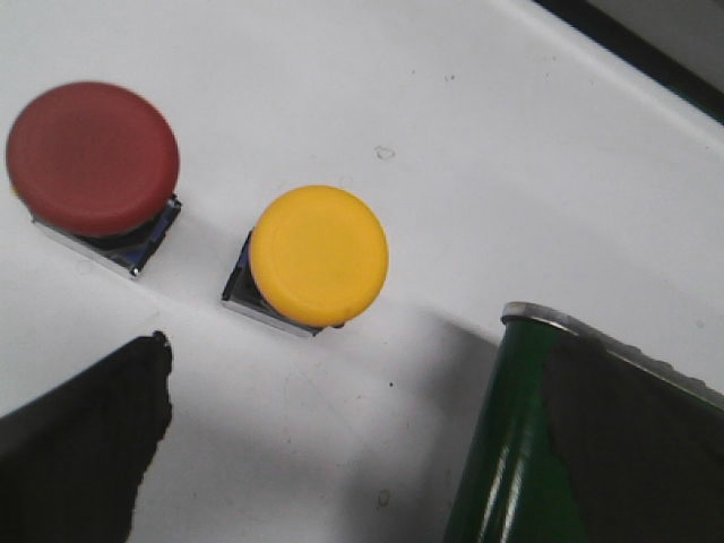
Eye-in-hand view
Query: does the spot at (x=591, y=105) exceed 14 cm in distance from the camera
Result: yep
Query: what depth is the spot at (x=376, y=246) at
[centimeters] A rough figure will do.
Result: 15
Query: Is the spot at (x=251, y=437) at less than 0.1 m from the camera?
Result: nope
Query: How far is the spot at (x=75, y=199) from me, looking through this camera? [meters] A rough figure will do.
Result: 0.13
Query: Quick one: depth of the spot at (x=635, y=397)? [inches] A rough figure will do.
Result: 3
